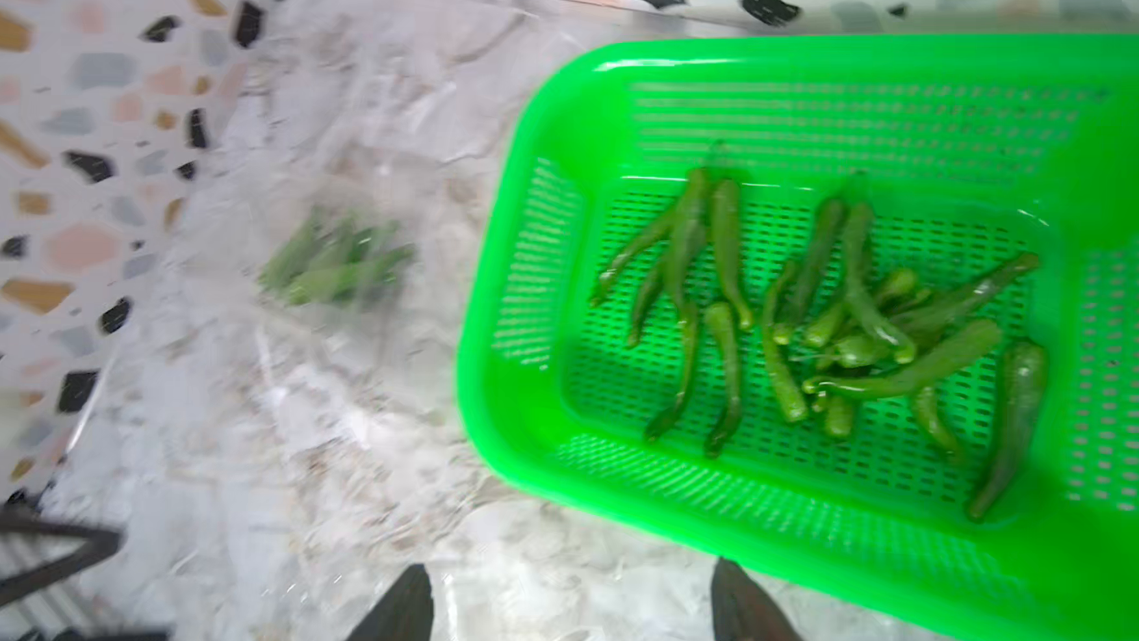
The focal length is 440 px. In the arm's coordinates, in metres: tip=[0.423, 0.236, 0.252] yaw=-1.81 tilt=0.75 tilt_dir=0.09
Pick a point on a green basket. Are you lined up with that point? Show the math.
Green basket: pixel (1020, 142)
Where the gripper would land if lowered straight down: (652, 509)
Error right in the image ≈ 0.208 m
Error up in the image ≈ 0.187 m
Image right, in the arm's axes = (cos(yaw), sin(yaw)) = (cos(-1.81), sin(-1.81)) = (-0.237, -0.972)
Image up, in the arm's axes = (-sin(yaw), cos(yaw)) = (0.972, -0.237)
Move = error right * image right + error up * image up = 0.208 * (-0.237, -0.972) + 0.187 * (0.972, -0.237) = (0.132, -0.246) m
Target = tip + move = (0.423, 0.236) + (0.132, -0.246) = (0.555, -0.010) m
Distance to move = sqrt(0.132^2 + (-0.246)^2) = 0.279 m
Lined up (within 0.02 m)? 0.279 >= 0.02, so no
